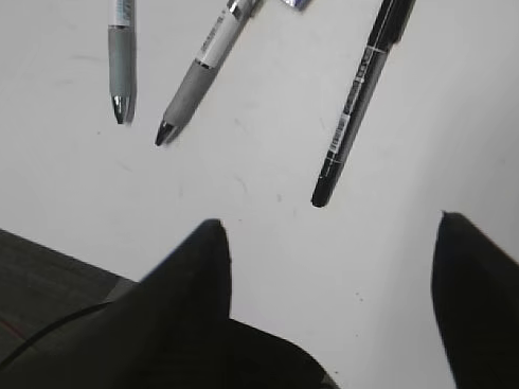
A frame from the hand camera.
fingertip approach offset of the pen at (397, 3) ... 162mm
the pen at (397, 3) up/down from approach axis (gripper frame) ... Up: 32mm
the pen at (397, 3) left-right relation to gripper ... Right
